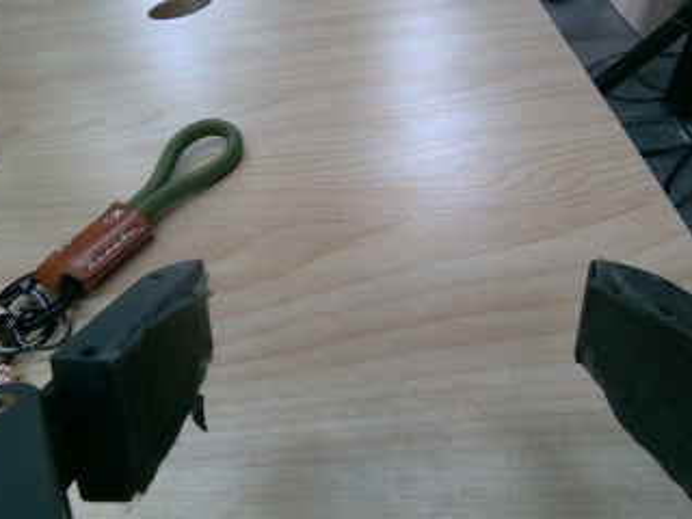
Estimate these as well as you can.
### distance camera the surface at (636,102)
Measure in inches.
The surface at (636,102) sits about 51.7 in away.

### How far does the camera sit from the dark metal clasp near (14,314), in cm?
It's 15.1 cm away.

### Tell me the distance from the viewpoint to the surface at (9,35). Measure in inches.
The surface at (9,35) sits about 14.5 in away.

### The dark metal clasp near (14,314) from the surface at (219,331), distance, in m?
My estimate is 0.067 m.

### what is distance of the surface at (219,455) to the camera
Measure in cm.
Roughly 12.2 cm.

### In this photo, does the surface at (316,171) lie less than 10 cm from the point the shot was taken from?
No.

